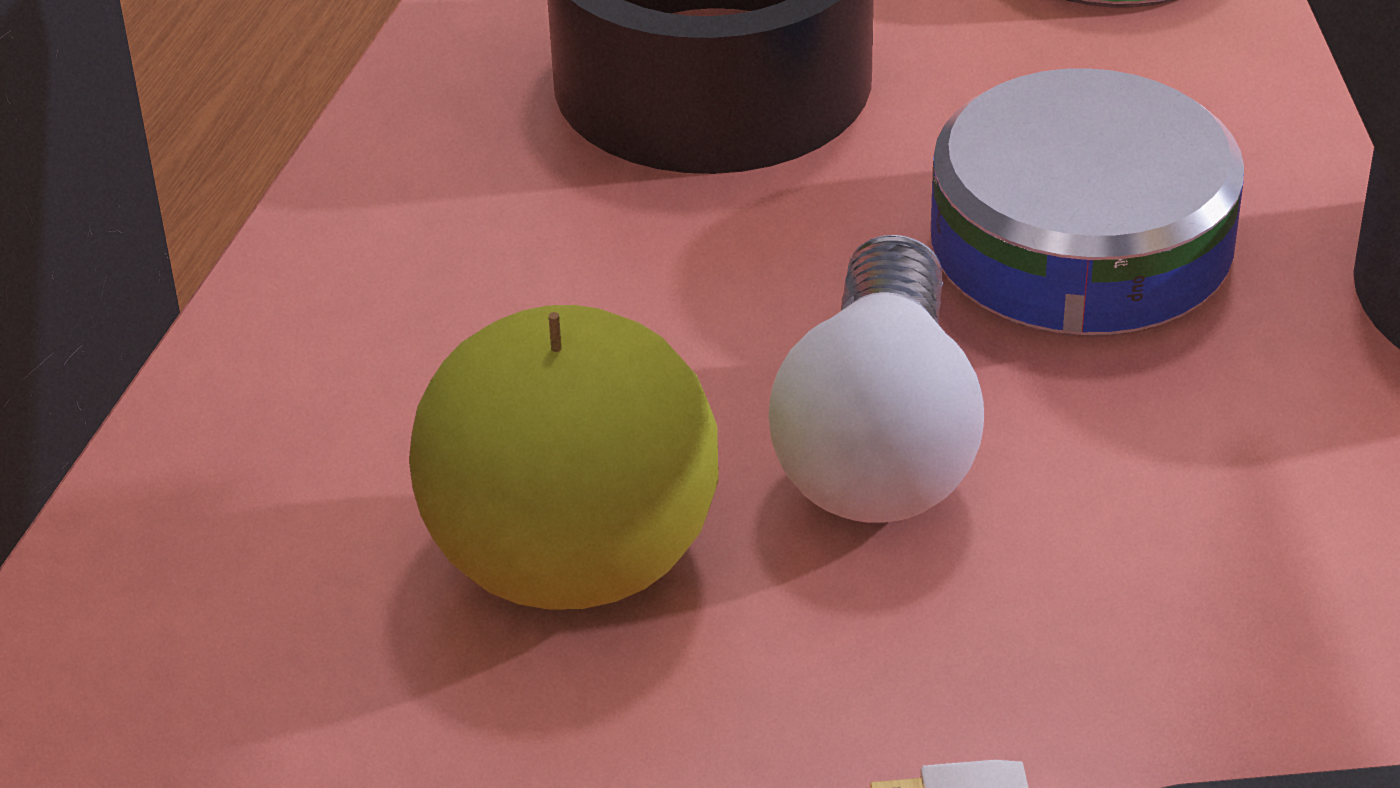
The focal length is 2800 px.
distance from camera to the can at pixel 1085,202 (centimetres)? 75.2 cm
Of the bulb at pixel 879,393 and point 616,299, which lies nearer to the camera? the bulb at pixel 879,393
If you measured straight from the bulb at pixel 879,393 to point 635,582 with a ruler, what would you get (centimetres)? 7.4 cm
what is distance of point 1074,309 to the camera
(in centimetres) 75.4 cm
